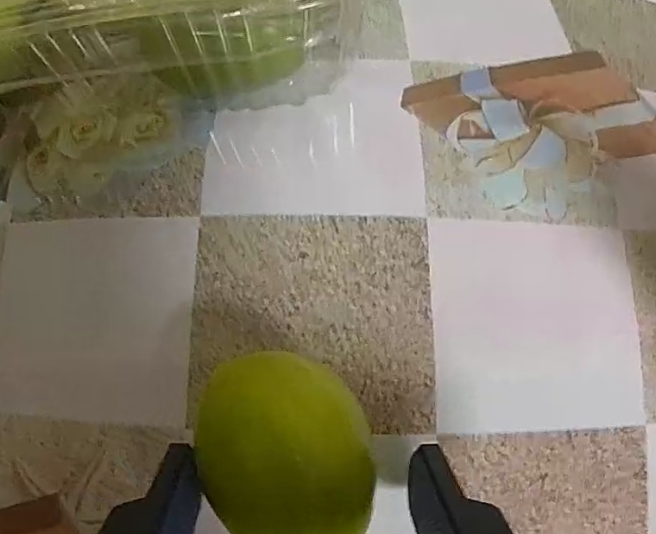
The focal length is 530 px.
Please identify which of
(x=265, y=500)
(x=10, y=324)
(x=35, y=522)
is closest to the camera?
(x=265, y=500)

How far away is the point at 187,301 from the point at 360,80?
9.3 centimetres

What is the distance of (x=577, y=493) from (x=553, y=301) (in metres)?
0.06

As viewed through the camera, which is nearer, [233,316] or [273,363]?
[273,363]

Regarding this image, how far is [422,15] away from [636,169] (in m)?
0.10

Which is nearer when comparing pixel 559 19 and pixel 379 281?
pixel 379 281

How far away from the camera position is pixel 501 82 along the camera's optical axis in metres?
0.17

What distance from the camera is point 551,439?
5.16 inches

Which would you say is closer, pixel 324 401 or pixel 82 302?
pixel 324 401

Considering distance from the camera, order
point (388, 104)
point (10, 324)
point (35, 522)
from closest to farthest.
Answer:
point (35, 522) < point (10, 324) < point (388, 104)

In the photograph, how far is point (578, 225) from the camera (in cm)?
15.4

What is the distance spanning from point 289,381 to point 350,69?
11.5 centimetres

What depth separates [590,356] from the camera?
13.9cm

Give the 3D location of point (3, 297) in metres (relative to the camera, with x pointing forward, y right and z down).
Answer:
(0.145, -0.102, 0.008)

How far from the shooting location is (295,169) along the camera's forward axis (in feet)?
0.52

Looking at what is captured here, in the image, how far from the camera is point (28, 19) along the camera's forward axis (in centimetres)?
13.3

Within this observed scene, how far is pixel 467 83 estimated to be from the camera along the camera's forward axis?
0.565 ft

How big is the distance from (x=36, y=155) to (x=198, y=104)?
6.0 cm

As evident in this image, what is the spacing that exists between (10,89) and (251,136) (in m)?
0.09

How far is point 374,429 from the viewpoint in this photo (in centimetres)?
13.3

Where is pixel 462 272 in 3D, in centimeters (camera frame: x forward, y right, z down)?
(14.8, 3.8, 0.1)

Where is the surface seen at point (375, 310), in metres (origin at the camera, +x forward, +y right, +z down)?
(0.144, 0.013, 0.012)

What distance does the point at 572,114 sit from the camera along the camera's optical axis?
0.17 m
